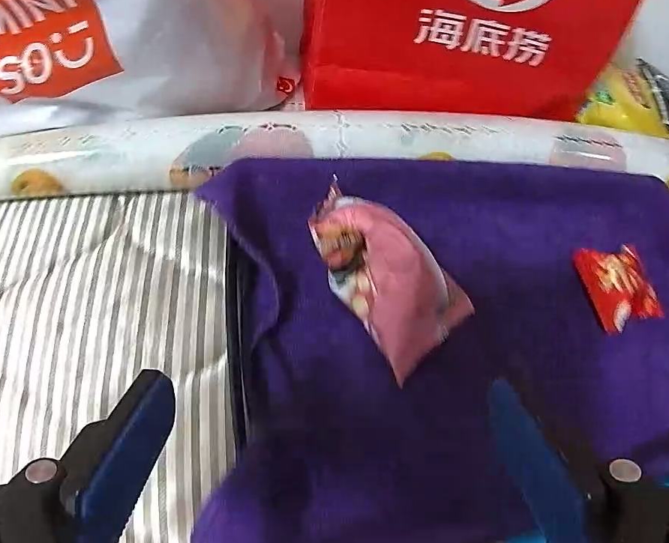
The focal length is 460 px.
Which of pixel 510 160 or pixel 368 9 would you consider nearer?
pixel 368 9

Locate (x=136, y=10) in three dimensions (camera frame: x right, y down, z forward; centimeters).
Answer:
(-10.1, -13.2, 19.2)

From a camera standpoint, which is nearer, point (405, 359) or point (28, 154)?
point (405, 359)

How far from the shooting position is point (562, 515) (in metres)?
0.069

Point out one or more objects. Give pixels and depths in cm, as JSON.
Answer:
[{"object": "pink foil snack packet", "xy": [390, 291], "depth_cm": 19.9}, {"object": "striped bed", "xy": [26, 302], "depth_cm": 21.7}]

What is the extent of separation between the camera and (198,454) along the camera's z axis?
0.629 ft

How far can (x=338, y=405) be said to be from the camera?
20.9cm

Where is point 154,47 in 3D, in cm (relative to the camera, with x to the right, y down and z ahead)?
(-9.8, -12.1, 21.5)

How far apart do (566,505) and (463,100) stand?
299 mm

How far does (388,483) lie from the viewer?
7.49 inches

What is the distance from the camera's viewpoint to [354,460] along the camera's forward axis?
0.195 meters

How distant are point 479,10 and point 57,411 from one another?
0.335 metres

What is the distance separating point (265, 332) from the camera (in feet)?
0.693

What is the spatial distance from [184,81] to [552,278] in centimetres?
25.4

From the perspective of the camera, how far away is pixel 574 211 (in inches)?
11.67

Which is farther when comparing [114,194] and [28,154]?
[114,194]

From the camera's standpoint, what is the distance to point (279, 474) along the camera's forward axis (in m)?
0.168

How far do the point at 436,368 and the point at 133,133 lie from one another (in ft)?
0.689
